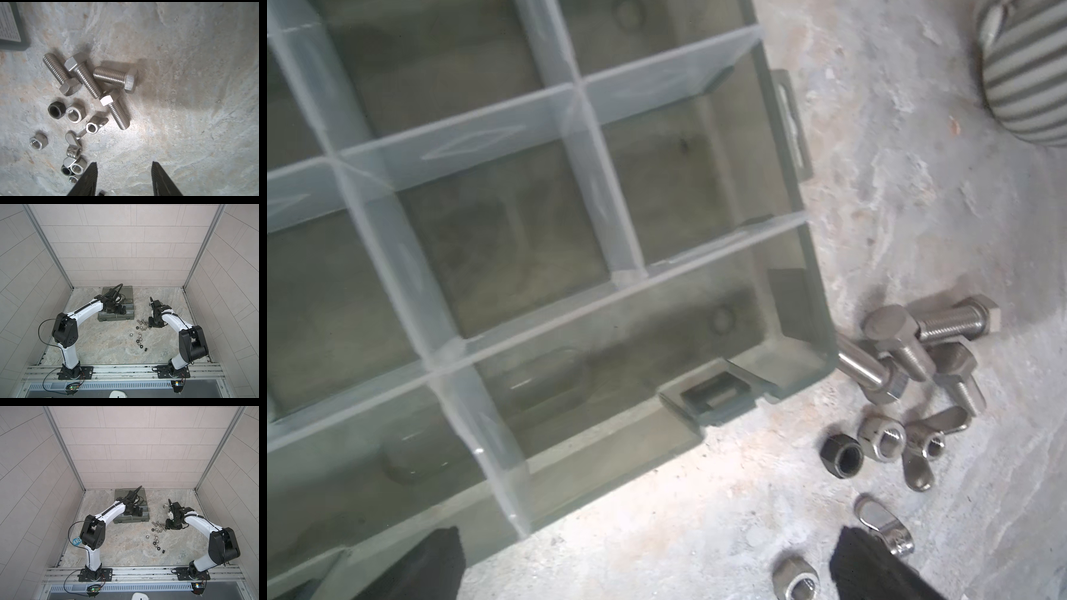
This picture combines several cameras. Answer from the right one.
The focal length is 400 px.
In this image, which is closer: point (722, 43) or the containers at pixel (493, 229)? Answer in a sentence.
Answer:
Point (722, 43) is closest.
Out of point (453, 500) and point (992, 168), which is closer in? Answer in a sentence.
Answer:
Point (453, 500) is in front.
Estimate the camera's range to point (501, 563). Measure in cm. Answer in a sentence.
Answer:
It's about 18.3 centimetres away.
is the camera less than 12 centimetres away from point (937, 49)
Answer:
No
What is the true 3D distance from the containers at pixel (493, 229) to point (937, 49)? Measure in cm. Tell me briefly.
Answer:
Best guess: 27.5 centimetres.
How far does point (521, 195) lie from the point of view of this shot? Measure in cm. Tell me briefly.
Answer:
17.5 centimetres, roughly.
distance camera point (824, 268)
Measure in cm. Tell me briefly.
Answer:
Around 23.6 centimetres.
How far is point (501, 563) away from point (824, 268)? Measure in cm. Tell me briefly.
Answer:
Looks like 22.3 centimetres.
